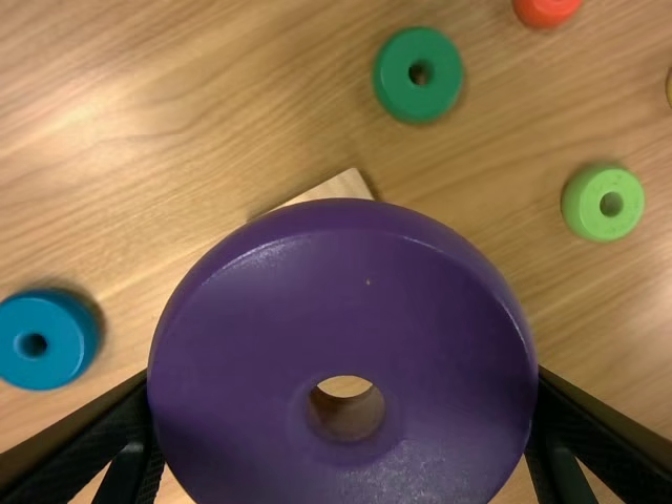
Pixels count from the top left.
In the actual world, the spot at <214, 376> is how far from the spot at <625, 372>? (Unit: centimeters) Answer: Around 35.8 centimeters
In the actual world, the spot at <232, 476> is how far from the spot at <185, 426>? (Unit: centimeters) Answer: Around 1.5 centimeters
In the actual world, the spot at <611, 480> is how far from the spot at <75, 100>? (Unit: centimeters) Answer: Around 31.3 centimeters
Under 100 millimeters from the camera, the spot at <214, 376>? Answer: Yep
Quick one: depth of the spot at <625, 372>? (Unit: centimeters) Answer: Around 32.1 centimeters
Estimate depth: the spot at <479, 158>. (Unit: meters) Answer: Around 0.286 meters
